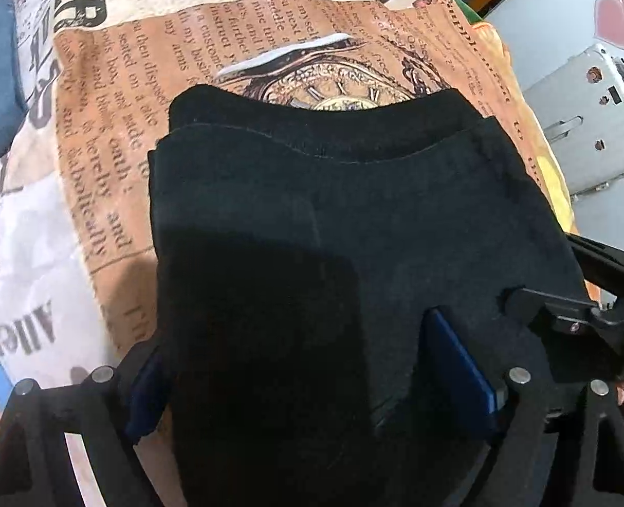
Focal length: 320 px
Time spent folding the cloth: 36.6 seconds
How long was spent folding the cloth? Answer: 36.6 seconds
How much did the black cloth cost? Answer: I can't tell its price from the photo.
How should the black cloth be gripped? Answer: Pinch it gently by an edge
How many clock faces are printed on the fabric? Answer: One
How far is the spot at 488,176 from where the picture was taken in centimeters? Answer: 15.0
